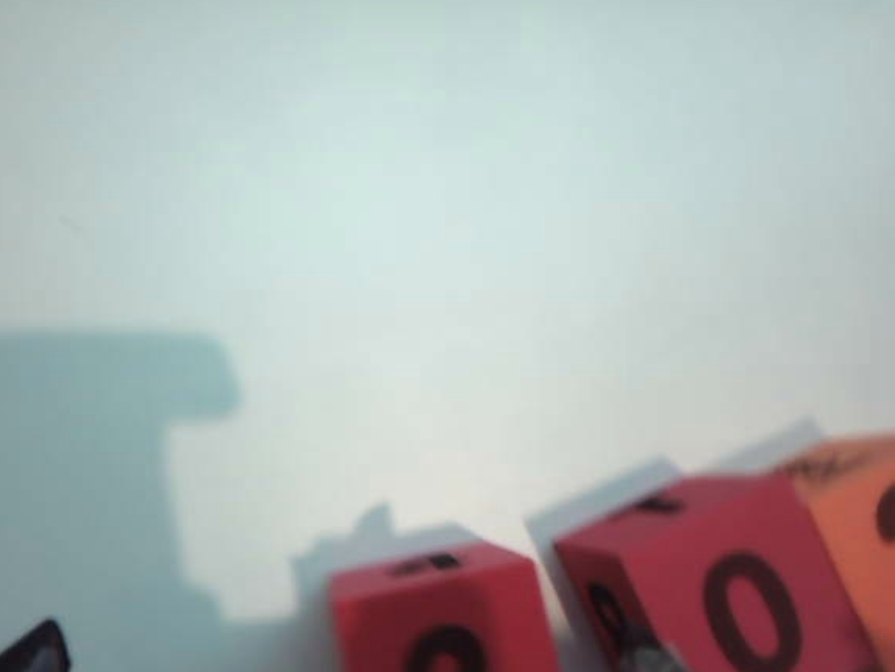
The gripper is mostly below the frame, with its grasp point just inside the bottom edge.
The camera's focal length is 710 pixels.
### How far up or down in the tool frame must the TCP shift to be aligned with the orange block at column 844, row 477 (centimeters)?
3.6 centimeters down

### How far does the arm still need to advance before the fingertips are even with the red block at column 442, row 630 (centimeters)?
4.9 centimeters

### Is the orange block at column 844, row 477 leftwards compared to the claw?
No

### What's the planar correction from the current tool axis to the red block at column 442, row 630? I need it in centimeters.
1.7 centimeters to the right / 5.3 centimeters down

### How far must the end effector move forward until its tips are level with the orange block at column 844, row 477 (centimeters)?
8.4 centimeters

